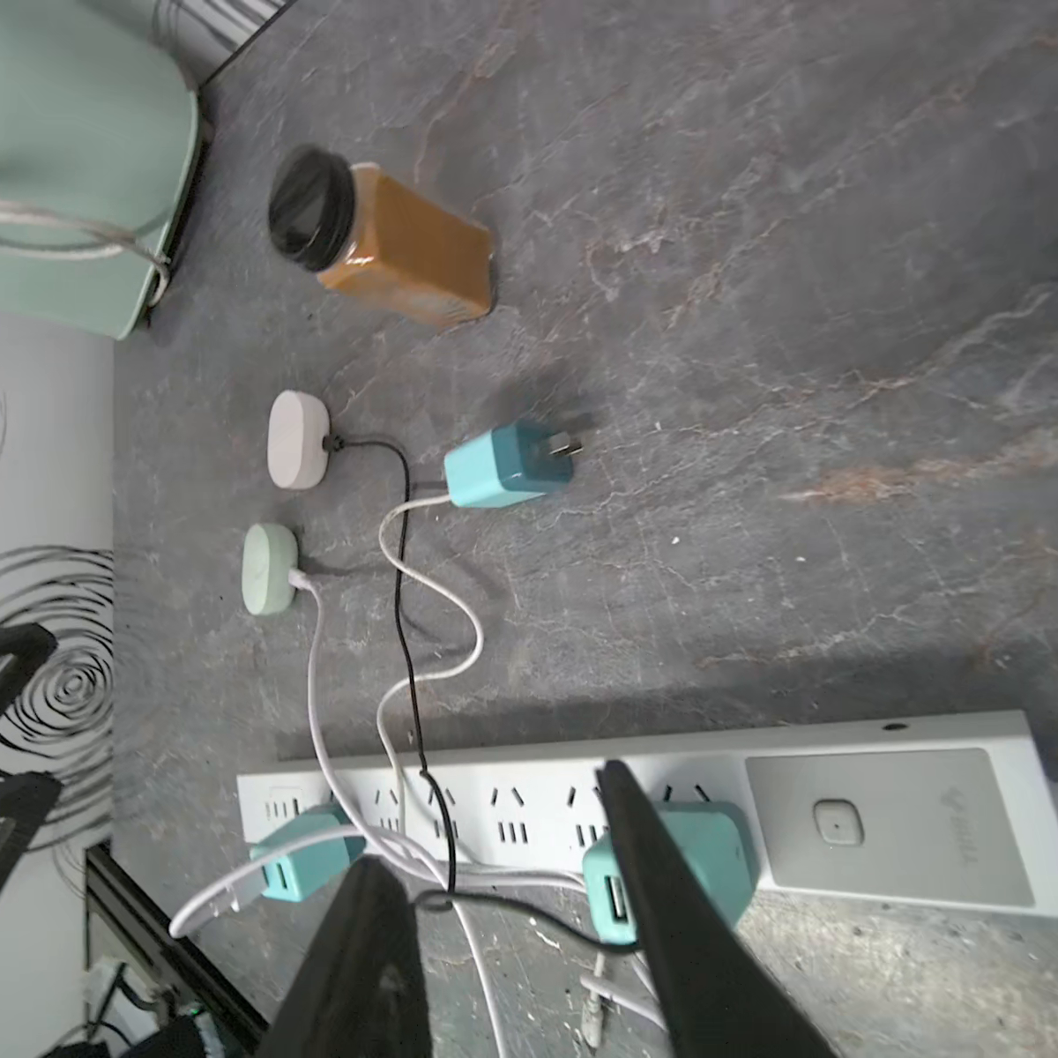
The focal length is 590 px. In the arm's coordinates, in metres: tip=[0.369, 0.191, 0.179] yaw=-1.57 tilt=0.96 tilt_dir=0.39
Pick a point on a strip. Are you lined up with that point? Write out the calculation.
Strip: pixel (889, 825)
Where the gripper would land if lowered vertically: (684, 828)
Error right in the image: about 0.059 m
Error up in the image: about 0.002 m
Image right, in the arm's axes = (cos(yaw), sin(yaw)) = (cos(-1.57), sin(-1.57)) = (0.001, -1.000)
Image up, in the arm's axes = (-sin(yaw), cos(yaw)) = (1.000, 0.001)
Move = error right * image right + error up * image up = 0.059 * (0.001, -1.000) + 0.002 * (1.000, 0.001) = (0.002, -0.059) m
Target = tip + move = (0.369, 0.191) + (0.002, -0.059) = (0.371, 0.132) m
Distance to move = sqrt(0.002^2 + (-0.059)^2) = 0.059 m
Lined up (within 0.02 m)? 0.059 >= 0.02, so no
